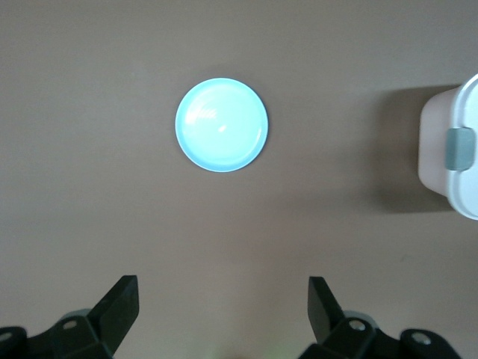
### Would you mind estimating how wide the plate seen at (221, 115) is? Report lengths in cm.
18.6 centimeters.

